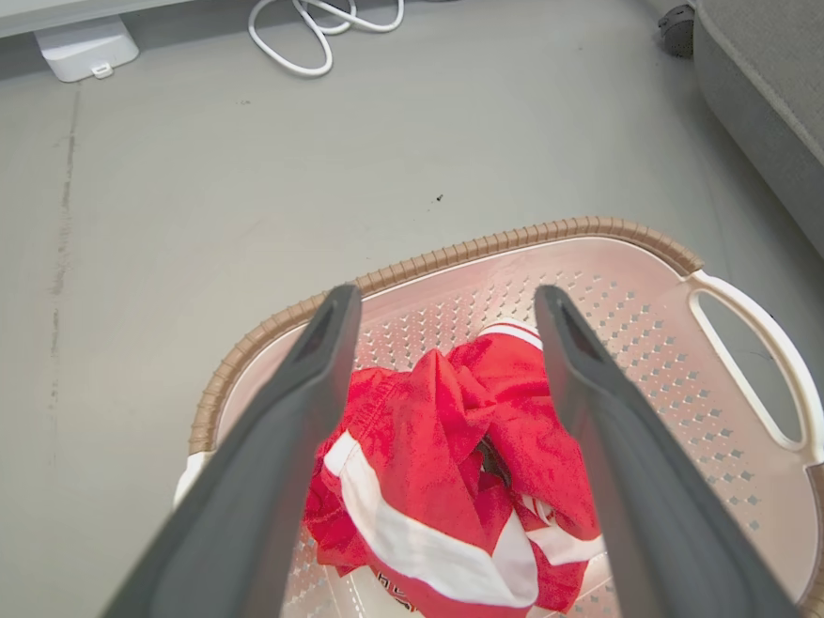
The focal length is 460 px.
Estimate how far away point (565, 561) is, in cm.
29.6
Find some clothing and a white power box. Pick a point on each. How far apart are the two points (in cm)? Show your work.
Clothing: at (444, 477), depth: about 20.4 cm
White power box: at (84, 46), depth: about 48.3 cm
Difference in the image plane: about 52.9 cm
Depth difference = 48.3 - 20.4 = 27.9 cm
Straight-line distance = sqrt(difference in the image plane^2 + depth difference^2) = sqrt(52.9^2 + 27.9^2) = 59.8 cm
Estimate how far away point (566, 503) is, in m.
0.219
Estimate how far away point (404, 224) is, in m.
0.444
